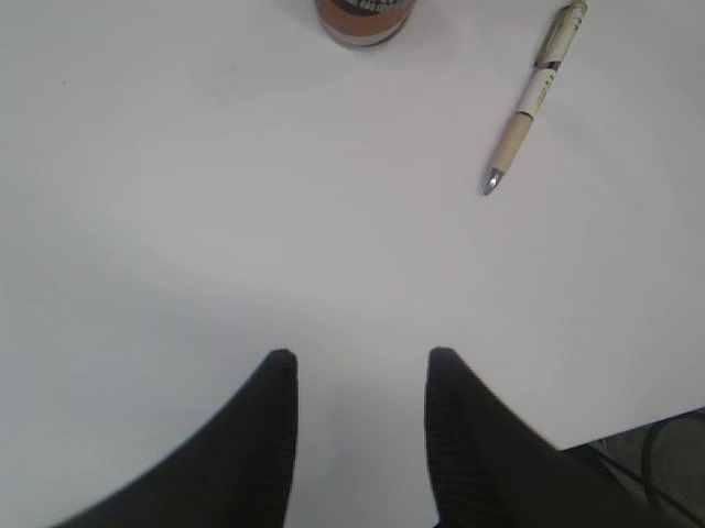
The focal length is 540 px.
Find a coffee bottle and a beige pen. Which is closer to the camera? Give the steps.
Coffee bottle: pixel (366, 17), depth ≈ 28.5 cm
Beige pen: pixel (533, 97), depth ≈ 33.5 cm
Comparison: 28.5 < 33.5
Closer: coffee bottle
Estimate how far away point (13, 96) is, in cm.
29.4
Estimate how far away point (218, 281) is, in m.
0.302
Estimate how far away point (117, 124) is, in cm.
30.1
